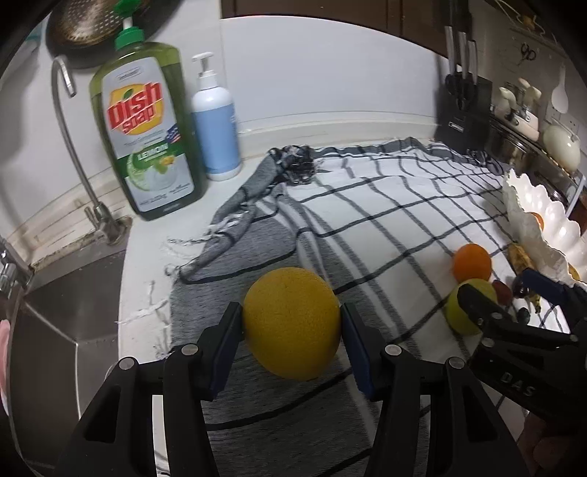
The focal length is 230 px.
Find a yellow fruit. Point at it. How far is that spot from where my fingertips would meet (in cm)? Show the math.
Where the fingertips would meet: at (290, 308), depth: about 13.1 cm
Yellow fruit: at (290, 308), depth: about 9.7 cm
Ahead = object depth - fingertip depth = 9.7 - 13.1 = -3.4 cm
Right of the fingertips: about 0.0 cm
Down from the fingertips: about -0.9 cm
Distance = sqrt(ahead^2 + right^2 + down^2) = sqrt((-3.4)^2 + 0.0^2 + (-0.9)^2) = 3.5 cm
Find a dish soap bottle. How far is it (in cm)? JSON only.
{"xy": [137, 93], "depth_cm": 14.4}
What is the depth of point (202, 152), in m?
0.271
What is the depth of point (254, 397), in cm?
12.6
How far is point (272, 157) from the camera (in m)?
0.263
